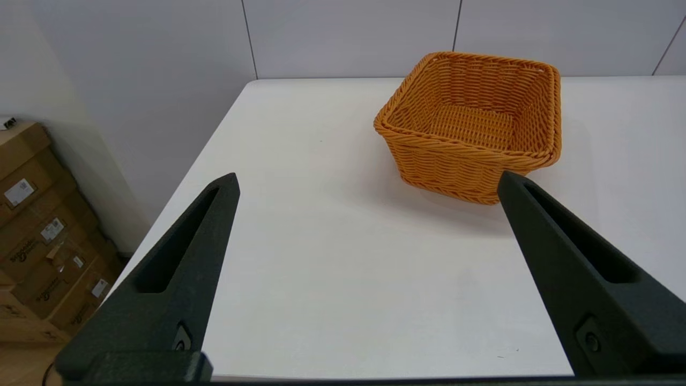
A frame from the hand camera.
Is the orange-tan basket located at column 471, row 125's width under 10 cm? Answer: No
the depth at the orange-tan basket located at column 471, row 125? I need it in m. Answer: I'd say 0.541 m.
